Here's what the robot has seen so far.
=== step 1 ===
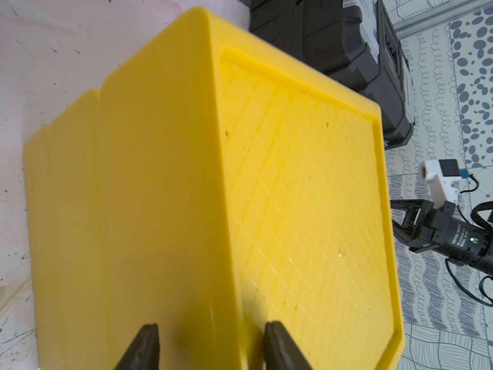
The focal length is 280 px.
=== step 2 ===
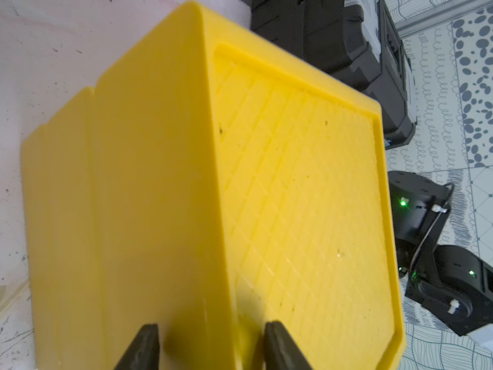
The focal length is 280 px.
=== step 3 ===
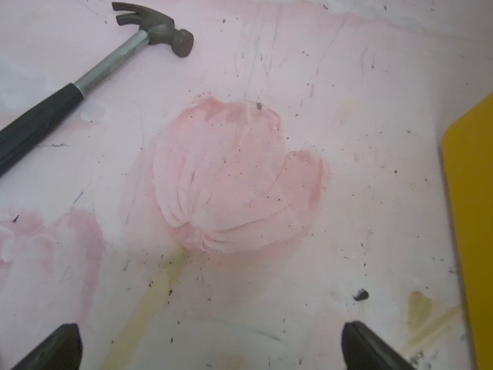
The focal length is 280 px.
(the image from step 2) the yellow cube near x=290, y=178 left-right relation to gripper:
Right
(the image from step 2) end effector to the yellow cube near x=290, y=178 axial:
4.1 cm
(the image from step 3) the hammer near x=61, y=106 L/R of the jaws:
Left
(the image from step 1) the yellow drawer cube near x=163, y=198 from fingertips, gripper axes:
Left by 1.7 cm, then up by 4.3 cm, then forward by 1.8 cm
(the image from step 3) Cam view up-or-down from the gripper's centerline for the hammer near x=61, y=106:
Up
